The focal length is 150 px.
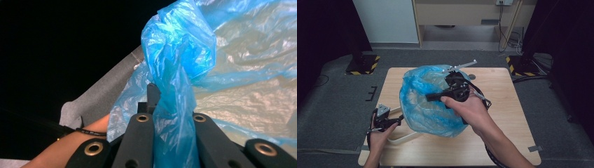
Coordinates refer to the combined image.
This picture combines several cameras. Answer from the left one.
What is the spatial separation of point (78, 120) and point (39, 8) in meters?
0.95

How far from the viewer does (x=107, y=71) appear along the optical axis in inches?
57.15

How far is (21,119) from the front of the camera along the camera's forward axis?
111.6cm

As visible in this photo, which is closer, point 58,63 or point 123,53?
point 58,63

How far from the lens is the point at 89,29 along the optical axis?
1119mm

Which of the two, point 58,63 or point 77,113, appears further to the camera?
point 77,113

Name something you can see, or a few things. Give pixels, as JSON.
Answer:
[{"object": "film", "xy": [178, 105]}]

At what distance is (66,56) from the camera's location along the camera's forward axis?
3.888 ft

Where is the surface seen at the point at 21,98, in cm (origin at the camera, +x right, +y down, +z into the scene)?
(-103.7, 12.5, 123.5)

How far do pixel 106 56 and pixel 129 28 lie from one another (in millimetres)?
314

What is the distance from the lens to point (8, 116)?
105.7 cm

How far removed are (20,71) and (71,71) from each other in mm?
334

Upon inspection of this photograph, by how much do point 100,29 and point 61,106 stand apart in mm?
881

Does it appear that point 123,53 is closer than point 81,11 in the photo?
No

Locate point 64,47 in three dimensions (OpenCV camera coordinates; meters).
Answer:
(-0.629, -0.268, 1.133)

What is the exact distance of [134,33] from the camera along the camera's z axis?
1.29 metres

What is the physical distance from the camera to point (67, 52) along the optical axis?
116.8 cm

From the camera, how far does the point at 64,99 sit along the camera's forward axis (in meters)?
1.48
